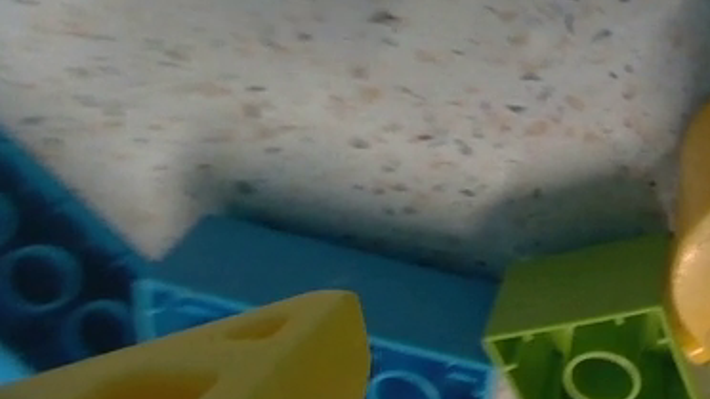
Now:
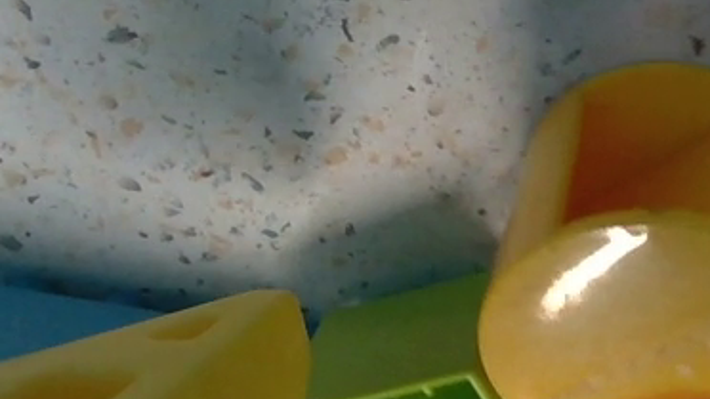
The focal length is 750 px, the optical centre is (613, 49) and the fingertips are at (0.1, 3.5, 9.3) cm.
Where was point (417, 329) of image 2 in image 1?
[595, 277]
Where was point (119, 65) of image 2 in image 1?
[375, 42]
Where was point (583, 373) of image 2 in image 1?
out of view
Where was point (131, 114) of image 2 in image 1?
[375, 83]
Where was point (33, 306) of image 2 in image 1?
[249, 239]
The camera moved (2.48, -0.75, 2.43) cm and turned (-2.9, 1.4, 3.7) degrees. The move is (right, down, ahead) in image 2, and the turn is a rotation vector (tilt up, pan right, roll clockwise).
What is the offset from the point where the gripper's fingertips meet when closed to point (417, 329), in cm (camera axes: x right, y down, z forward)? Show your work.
Same point in image 1: (595, 277)
Lens distortion: small
Without the rotation = (595, 277) rotated by (2.9, -1.4, -3.7) degrees = (590, 238)
Disparity in x = 590 - 417 = 173 px
Pixels from centre = 590 - 613 = -23 px
Depth = (focal length * move right - pixels from centre * move ahead) / disparity = (750 * 2.48 - (-23) * 2.43) / 173 = (1860 - (-55.89)) / 173 = 1915.89 / 173 = 11.1 cm
Right of the camera = (x - centre x) * depth / focal length = (417 - 613) * 11.1 / 750 = -2.9 cm
Down from the camera = (y - centre y) * depth / focal length = (329 - 49) * 11.1 / 750 = 4.1 cm
Offset = (right, down, depth) - fingertips = (-2.9, 4.1, 11.1) - (0.1, 3.5, 9.3) = (-3.0, 0.6, 1.8) cm
Between the fingers? maybe
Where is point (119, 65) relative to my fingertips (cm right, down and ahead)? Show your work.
Same point in image 1: (375, 42)
Lens distortion: small
Without the rotation = (375, 42) rotated by (2.9, -1.4, -3.7) degrees = (353, 20)
Disparity in x = 353 - 119 = 234 px
Pixels from centre = 353 - 613 = -260 px
Depth = (focal length * move right - pixels from centre * move ahead) / disparity = (750 * 2.48 - (-260) * 2.43) / 234 = (1860 - (-631.8)) / 234 = 2491.8 / 234 = 10.6 cm
Right of the camera = (x - centre x) * depth / focal length = (119 - 613) * 10.6 / 750 = -7.0 cm
Down from the camera = (y - centre y) * depth / focal length = (65 - 49) * 10.6 / 750 = 0.2 cm
Offset = (right, down, depth) - fingertips = (-7.0, 0.2, 10.6) - (0.1, 3.5, 9.3) = (-7.1, -3.3, 1.3) cm
Between the fingers? no
